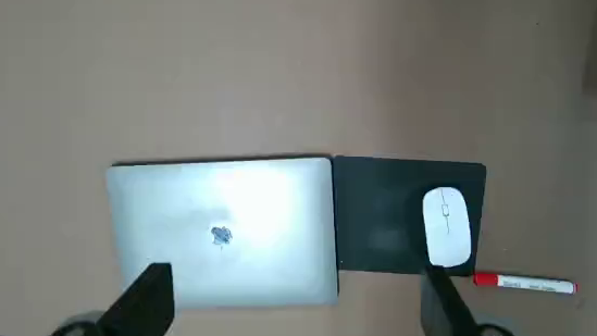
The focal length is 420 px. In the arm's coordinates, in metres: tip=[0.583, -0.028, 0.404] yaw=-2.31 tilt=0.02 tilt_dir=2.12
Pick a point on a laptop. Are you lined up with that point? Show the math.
Laptop: pixel (224, 229)
Spot straight below the gripper: (323, 124)
Gap right in the image ≈ -0.136 m
Gap up in the image ≈ -0.142 m
Image right, in the arm's axes = (cos(yaw), sin(yaw)) = (cos(-2.31), sin(-2.31)) = (-0.674, -0.739)
Image up, in the arm's axes = (-sin(yaw), cos(yaw)) = (0.739, -0.674)
Move = gap right × image right + gap up × image up = -0.136 × (-0.674, -0.739) + (-0.142) × (0.739, -0.674) = (-0.013, 0.196) m
Goal = tip + move = (0.583, -0.028) + (-0.013, 0.196) = (0.570, 0.168) m
Length of the move = √((-0.013)² + 0.196²) = 0.196 m
Lined up (within 0.02 m)? 0.196 ≥ 0.02, so no
